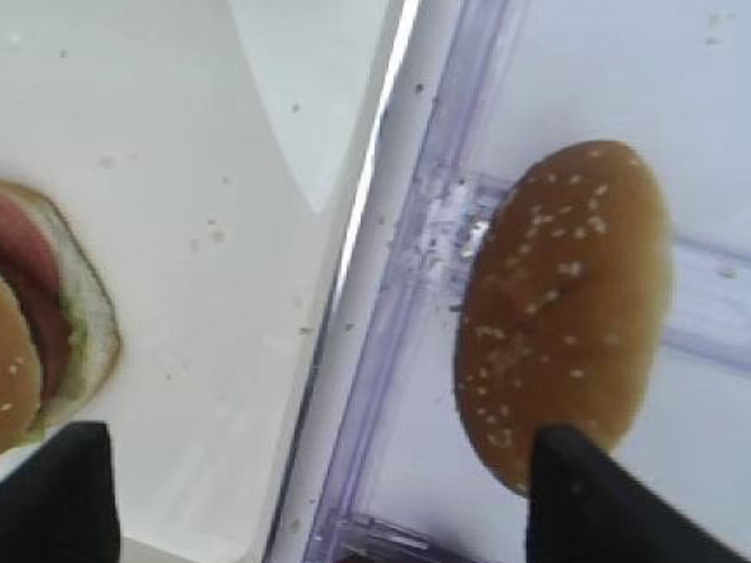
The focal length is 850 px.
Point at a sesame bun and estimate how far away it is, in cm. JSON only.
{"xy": [568, 293], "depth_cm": 17.9}
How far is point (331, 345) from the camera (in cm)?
28.0
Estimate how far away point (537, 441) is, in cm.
11.4
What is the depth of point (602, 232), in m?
0.18
